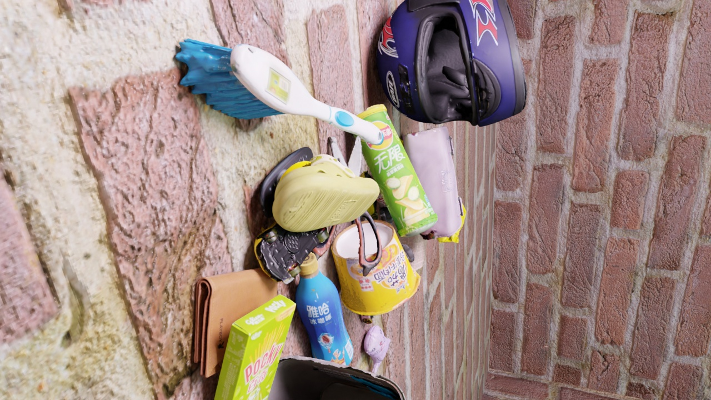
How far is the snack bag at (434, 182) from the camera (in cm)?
110.2
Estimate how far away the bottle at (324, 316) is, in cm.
75.8
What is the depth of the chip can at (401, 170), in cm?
85.1
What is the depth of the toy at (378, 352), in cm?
105.1
